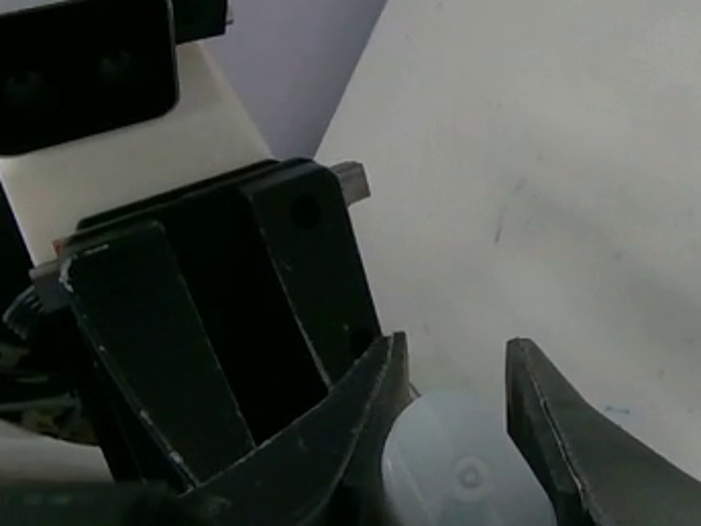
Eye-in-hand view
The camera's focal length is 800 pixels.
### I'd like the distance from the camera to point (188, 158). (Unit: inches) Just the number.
7.7

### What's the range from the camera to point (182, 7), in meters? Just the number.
0.174

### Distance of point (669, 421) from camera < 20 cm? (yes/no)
No.

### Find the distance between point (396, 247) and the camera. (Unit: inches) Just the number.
23.1

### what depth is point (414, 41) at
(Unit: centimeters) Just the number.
62.6

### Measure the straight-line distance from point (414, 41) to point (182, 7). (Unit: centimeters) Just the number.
47.5

